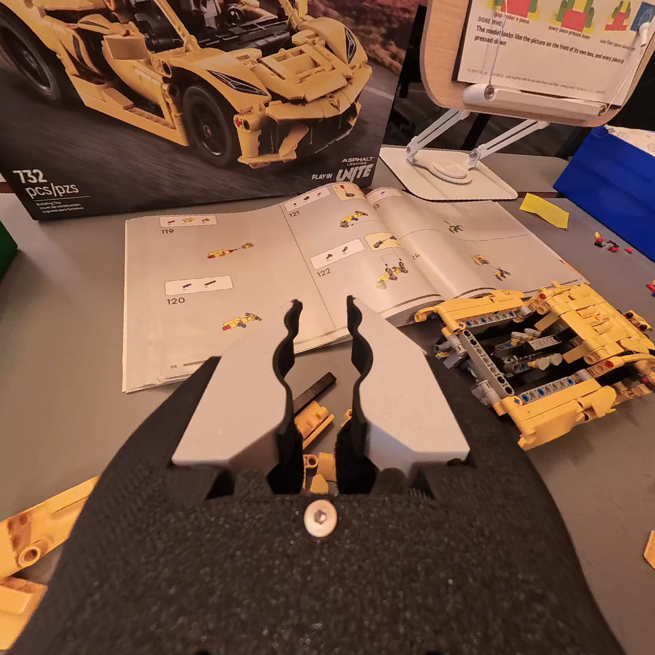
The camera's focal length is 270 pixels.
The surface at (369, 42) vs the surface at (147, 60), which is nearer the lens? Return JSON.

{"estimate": "surface at (147, 60)"}

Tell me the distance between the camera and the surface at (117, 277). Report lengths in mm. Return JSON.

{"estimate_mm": 236}

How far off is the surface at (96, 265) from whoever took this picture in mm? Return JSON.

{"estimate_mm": 240}

